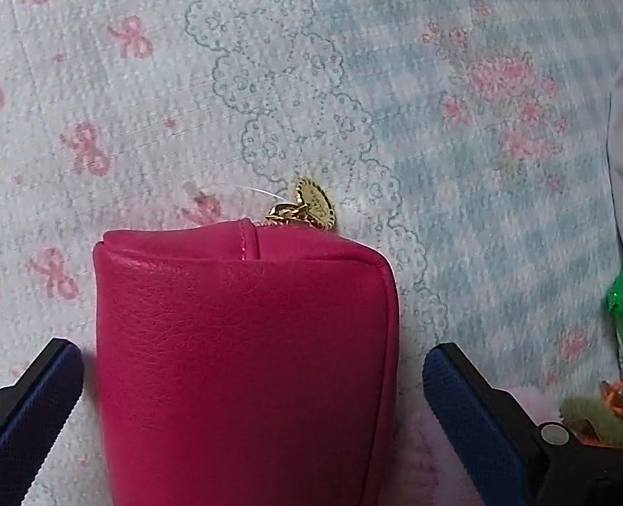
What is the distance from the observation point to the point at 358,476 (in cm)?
9.1

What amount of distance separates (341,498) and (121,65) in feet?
0.42

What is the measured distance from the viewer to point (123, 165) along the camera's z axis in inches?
4.08

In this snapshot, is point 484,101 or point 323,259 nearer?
point 323,259

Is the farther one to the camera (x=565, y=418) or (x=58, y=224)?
(x=565, y=418)

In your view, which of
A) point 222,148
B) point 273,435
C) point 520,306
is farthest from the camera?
point 520,306

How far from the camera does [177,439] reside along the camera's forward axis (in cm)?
7.7

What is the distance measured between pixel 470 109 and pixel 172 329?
0.11 m

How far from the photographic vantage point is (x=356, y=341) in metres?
0.09

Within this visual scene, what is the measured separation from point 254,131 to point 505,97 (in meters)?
0.09

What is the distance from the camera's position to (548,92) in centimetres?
13.0

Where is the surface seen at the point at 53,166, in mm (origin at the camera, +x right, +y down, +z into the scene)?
(-70, -23, 99)

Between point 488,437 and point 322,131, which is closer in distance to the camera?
point 488,437

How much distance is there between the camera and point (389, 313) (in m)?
0.09

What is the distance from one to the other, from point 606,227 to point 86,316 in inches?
7.26

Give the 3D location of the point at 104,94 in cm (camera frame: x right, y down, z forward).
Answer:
(-5.6, -4.4, 10.1)

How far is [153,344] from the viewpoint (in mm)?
76

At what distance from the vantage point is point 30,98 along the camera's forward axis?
0.313 ft

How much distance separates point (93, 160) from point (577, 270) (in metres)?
0.17

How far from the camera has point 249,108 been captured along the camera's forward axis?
11.0 cm

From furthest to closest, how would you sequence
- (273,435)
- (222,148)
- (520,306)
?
(520,306) > (222,148) > (273,435)

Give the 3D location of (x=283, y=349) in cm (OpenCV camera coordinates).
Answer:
(-0.5, 1.9, 8.0)
